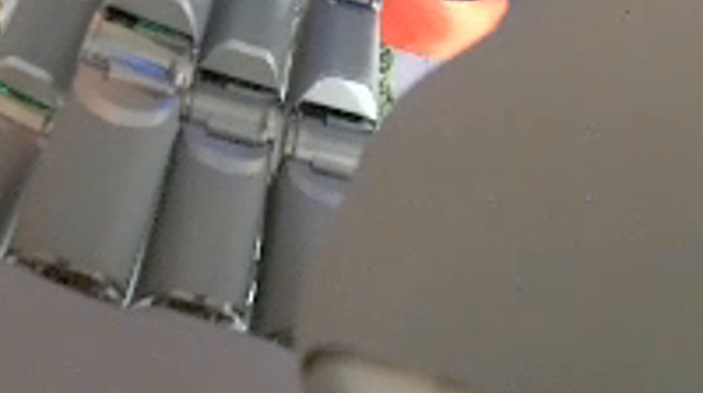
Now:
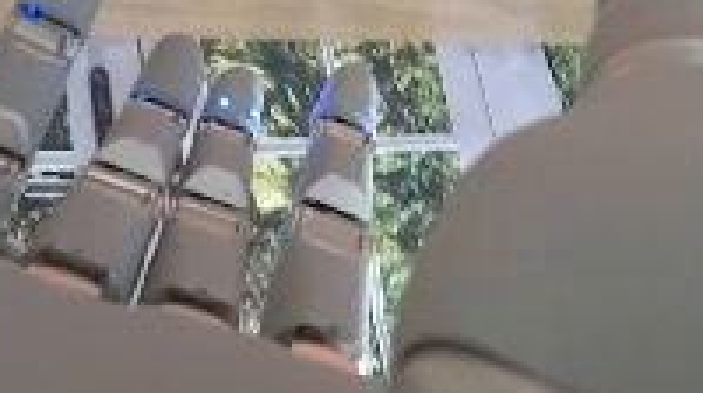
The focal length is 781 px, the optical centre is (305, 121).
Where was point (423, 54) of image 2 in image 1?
out of view
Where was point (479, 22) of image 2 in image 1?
out of view
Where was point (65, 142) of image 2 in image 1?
out of view
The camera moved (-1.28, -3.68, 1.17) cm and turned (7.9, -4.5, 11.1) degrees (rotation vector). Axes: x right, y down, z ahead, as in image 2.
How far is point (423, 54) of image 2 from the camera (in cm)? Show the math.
In image 1: out of view, so can't triangulate
Depth by eye ~ 69.7 cm
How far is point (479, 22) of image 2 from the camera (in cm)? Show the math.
In image 1: out of view, so can't triangulate
Depth by eye ~ 67.0 cm
